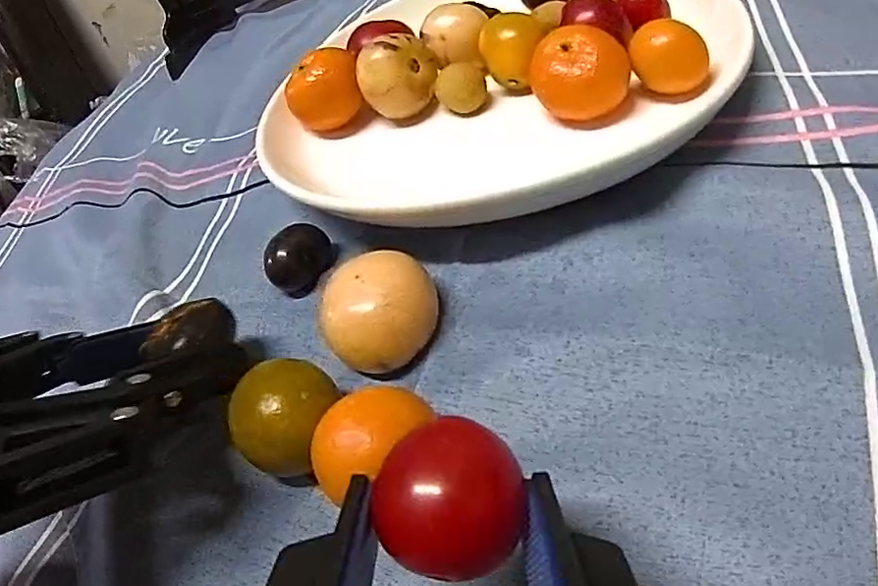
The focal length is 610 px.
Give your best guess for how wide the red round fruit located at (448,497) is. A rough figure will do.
Around 1 inch.

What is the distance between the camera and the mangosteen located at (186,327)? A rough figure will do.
Around 8 inches.

